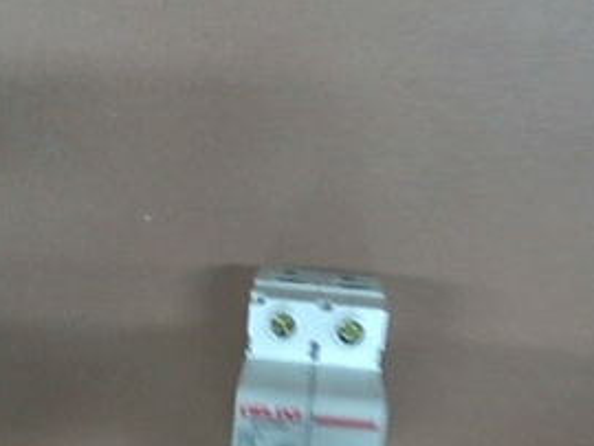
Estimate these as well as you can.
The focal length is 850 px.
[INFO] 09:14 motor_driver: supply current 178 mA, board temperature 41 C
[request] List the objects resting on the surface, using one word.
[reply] Breaker
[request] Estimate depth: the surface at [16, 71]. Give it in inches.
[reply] Approximately 10.0 inches.
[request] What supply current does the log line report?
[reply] The log line reports a supply current of 178 mA.
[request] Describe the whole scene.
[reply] A white-grey circuit breaker with two screw terminals and red markings sits at the bottom of the view, partly cut off by the edge. The rest of the photo is a plain brownish surface with soft shadows, and the image is a little blurry.
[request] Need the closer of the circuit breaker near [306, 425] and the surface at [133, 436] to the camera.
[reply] The circuit breaker near [306, 425] is nearer.
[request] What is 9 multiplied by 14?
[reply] 9 multiplied by 14 is 126.
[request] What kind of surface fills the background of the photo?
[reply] It is a plain, brownish-grey surface.
